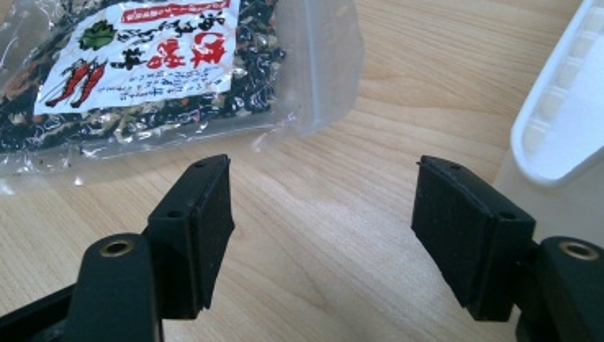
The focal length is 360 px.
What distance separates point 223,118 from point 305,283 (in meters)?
0.091

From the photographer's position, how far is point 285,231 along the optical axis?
0.163m

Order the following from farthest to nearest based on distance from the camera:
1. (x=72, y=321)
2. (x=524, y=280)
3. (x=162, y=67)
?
(x=162, y=67) > (x=524, y=280) > (x=72, y=321)

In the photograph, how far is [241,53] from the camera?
0.672 ft

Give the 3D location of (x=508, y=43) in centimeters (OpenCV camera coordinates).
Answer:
(12.7, -7.8, 22.0)

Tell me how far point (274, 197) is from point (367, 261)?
53mm

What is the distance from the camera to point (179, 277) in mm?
73

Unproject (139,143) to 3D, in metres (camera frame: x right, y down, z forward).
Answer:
(-0.084, -0.014, 0.182)

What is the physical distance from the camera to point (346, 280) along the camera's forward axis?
148 mm

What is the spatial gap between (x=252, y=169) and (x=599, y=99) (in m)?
0.184

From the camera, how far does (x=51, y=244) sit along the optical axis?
0.554 ft

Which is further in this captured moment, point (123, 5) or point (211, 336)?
point (123, 5)

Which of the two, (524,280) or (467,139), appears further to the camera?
(467,139)

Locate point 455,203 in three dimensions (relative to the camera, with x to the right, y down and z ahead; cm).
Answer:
(3.6, 0.8, 8.5)

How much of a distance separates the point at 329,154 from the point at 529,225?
0.388 ft

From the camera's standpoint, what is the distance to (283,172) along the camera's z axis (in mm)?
180

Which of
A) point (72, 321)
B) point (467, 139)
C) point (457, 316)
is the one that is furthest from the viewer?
point (467, 139)

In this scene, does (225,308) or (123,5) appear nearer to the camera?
(225,308)

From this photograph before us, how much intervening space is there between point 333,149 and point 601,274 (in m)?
0.132

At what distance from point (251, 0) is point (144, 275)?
0.213m

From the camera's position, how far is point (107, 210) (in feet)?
0.582

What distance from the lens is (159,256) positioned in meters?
0.072

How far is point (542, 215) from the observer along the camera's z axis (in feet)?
0.367
